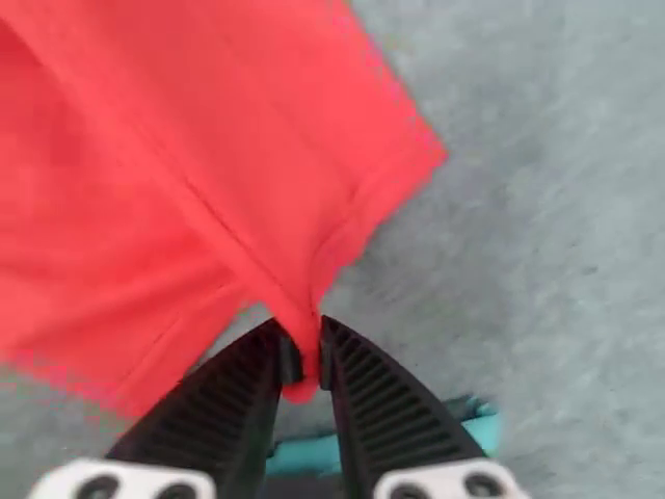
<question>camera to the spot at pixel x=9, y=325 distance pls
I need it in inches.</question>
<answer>About 6.3 inches.</answer>
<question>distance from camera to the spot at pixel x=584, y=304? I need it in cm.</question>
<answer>Approximately 26.3 centimetres.</answer>
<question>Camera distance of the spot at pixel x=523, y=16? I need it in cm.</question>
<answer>Somewhere near 20.5 centimetres.</answer>
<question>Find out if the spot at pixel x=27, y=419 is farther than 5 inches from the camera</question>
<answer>Yes.</answer>
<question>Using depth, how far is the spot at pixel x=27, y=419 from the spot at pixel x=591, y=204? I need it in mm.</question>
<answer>About 275 millimetres, straight-line.</answer>
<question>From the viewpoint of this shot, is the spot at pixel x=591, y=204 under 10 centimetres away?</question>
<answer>No.</answer>
